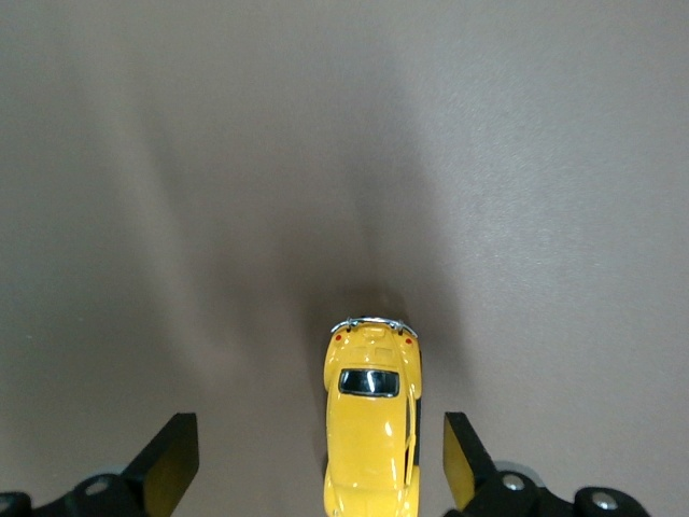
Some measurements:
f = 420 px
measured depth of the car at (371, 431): 7.0 inches
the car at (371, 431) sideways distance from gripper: Right: 0.8 inches
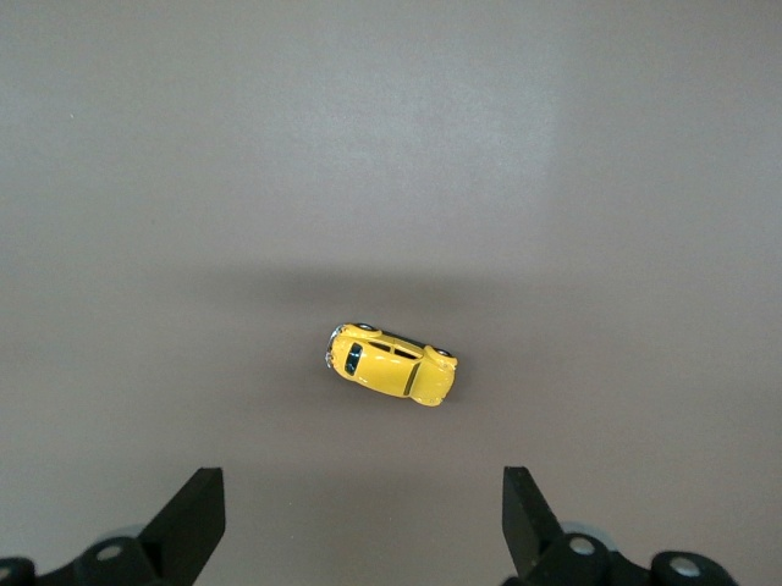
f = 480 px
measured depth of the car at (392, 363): 14.7 inches
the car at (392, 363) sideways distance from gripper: Right: 0.3 inches
